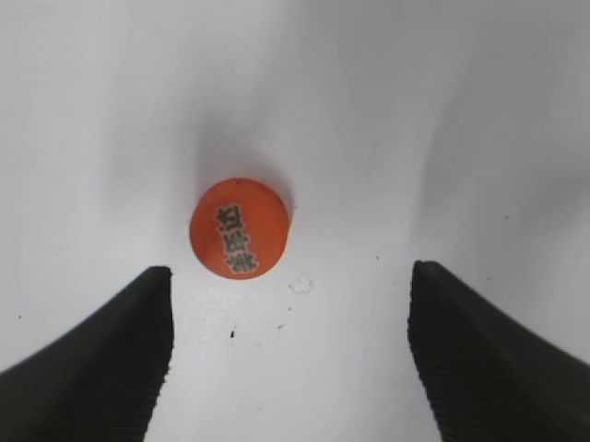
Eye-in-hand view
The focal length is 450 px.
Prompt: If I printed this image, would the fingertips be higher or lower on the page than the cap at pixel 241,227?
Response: lower

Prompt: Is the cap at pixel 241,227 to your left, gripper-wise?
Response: yes

